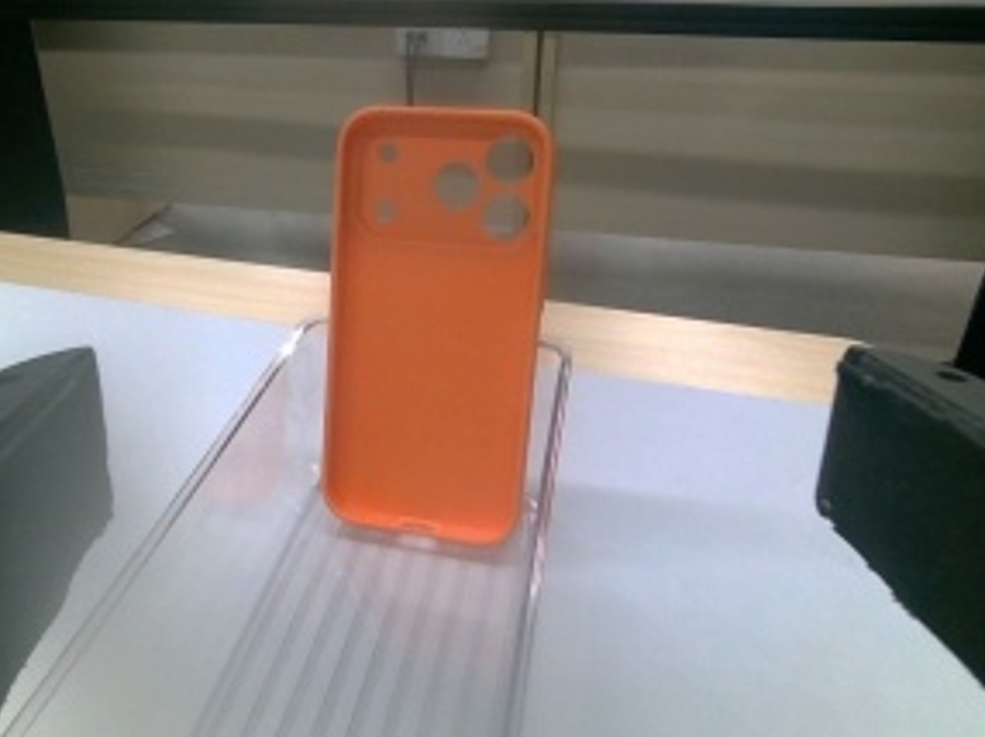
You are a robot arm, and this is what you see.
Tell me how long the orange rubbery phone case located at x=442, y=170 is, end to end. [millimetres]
That's around 154 mm.

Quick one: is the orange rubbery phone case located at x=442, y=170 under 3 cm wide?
no

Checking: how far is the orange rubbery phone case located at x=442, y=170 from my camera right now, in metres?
I'd estimate 0.26 m.

